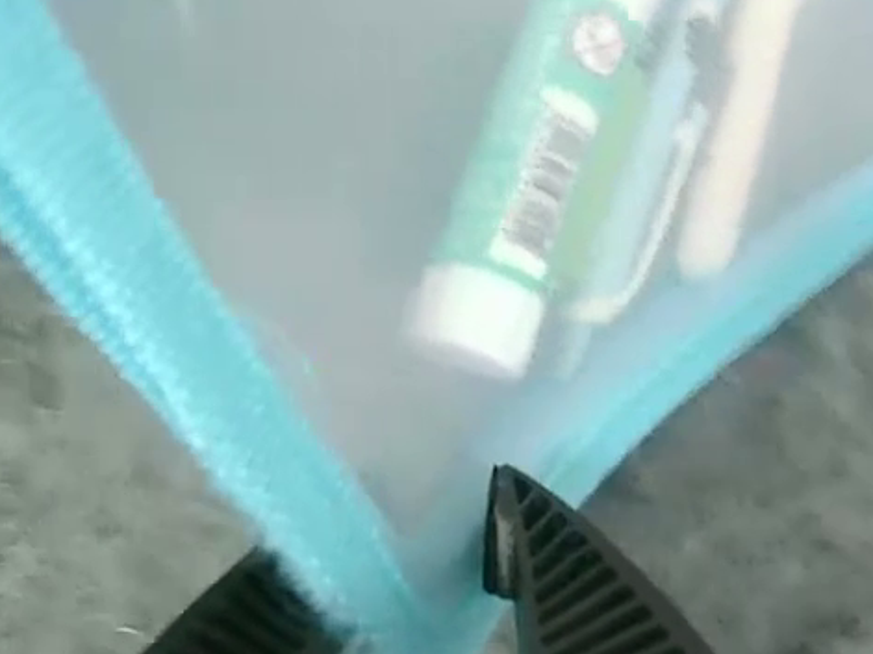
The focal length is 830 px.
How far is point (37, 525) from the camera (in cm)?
16.3
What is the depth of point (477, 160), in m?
0.16
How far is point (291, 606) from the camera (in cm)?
10.2
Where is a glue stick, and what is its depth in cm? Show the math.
Location: (486, 291)
Edge pixels: (487, 117), (588, 154)
Size in the image = √((588 - 487)² + (154 - 117)²) = 108 px
Real size ≈ 2.1 cm
Depth = focal length · real size / size in the image = 830 · 2.1 / 108 = 16.1 cm
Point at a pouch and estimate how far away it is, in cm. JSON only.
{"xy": [412, 210], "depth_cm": 15.8}
